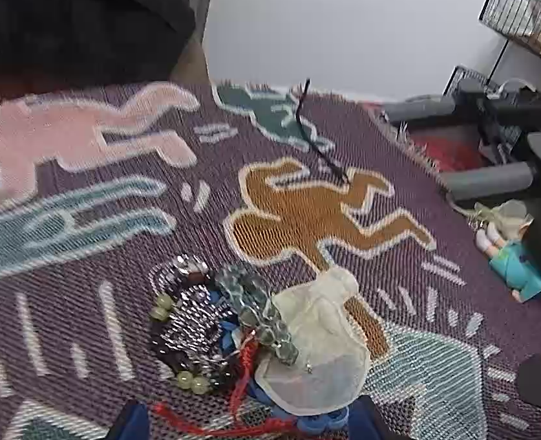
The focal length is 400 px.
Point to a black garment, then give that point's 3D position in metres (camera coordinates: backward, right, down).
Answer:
(36, 18), at (-0.428, -0.308, -0.297)

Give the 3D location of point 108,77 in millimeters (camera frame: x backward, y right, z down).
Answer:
(-488, -214, -203)

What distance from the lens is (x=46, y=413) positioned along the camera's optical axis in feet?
0.468

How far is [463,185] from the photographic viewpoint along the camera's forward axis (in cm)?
36.6

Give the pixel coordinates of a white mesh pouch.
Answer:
(318, 354)

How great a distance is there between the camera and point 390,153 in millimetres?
433

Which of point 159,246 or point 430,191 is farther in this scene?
point 430,191

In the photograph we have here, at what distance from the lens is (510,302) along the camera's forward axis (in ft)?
0.958

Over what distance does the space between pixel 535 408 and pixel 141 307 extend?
26.7 cm

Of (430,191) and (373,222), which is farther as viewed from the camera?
(430,191)

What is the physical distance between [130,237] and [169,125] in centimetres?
15.6

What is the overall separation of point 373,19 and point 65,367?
104.9 centimetres

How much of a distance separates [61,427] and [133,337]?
60 millimetres

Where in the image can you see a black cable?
(307,134)

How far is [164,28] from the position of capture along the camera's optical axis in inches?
20.27

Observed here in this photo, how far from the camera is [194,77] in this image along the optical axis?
57.8cm

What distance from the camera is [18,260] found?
0.204 meters

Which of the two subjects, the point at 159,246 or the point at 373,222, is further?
the point at 373,222

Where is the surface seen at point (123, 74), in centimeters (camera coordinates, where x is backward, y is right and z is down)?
(-49.5, -19.5, -20.8)

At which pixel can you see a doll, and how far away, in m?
[540,258], 0.270 m

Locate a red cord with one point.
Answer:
(274,426)

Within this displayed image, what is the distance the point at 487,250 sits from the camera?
0.329 meters
